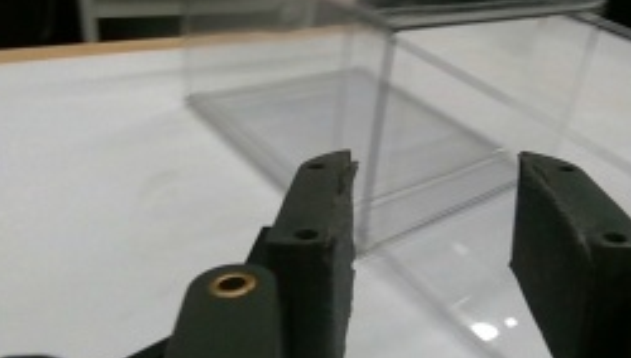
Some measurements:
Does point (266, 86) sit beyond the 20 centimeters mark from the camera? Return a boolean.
True
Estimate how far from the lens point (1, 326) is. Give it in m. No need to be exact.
Its depth is about 0.21 meters.
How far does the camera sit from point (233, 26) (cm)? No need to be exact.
The camera is 30 centimeters from point (233, 26).
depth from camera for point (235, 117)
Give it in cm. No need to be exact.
33 centimeters.
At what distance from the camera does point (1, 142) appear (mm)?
318 millimeters from the camera.
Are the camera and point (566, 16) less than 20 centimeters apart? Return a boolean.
False
